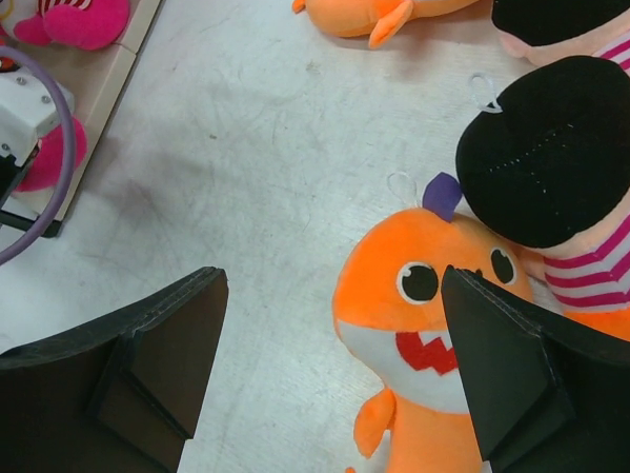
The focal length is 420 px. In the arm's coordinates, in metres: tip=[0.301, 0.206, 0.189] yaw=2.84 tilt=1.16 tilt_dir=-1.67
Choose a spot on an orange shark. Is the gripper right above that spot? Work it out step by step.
Orange shark: pixel (389, 310)
Spot straight below the gripper: (399, 291)
Error right in the picture ~ -0.006 m
Error up in the picture ~ -0.010 m
Picture right, in the arm's axes = (cos(yaw), sin(yaw)) = (cos(2.84), sin(2.84)) = (-0.955, 0.297)
Picture up, in the arm's axes = (-sin(yaw), cos(yaw)) = (-0.297, -0.955)
Move = error right * picture right + error up * picture up = -0.006 * (-0.955, 0.297) + (-0.010) * (-0.297, -0.955) = (0.009, 0.008) m
New position = tip + move = (0.301, 0.206) + (0.009, 0.008) = (0.310, 0.214) m
Length of the move = sqrt(0.009**2 + 0.008**2) = 0.012 m
Lined up (within 0.02 m)? 0.012 < 0.02, so yes
